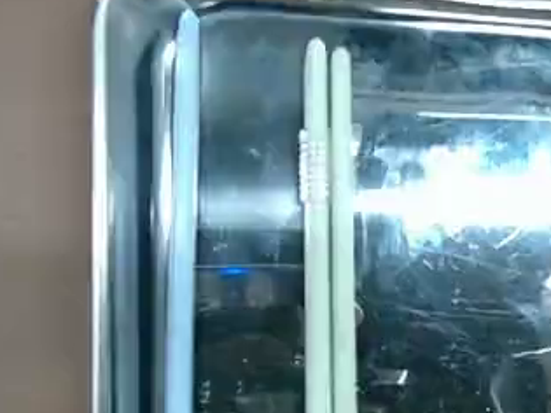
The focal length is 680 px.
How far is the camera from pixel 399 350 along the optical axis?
172mm

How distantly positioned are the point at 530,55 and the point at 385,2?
41mm

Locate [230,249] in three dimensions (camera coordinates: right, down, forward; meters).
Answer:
(-0.011, 0.011, 0.175)

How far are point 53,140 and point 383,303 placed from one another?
9.1 centimetres

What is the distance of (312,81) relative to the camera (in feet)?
0.577

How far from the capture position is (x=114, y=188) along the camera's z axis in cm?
15.9

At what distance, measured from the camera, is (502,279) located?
6.86 inches

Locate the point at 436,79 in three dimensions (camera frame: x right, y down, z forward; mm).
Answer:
(42, -33, 178)

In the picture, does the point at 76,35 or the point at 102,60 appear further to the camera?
the point at 76,35

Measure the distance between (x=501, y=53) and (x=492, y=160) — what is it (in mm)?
28

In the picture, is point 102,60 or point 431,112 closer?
point 102,60

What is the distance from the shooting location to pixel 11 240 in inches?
6.93

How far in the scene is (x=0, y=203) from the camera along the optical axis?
0.177 meters

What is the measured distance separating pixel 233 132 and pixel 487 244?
0.072 m

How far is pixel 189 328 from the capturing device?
0.563 feet

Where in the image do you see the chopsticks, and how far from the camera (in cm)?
(327, 385), 17.0 cm

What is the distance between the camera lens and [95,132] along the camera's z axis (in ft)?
0.512
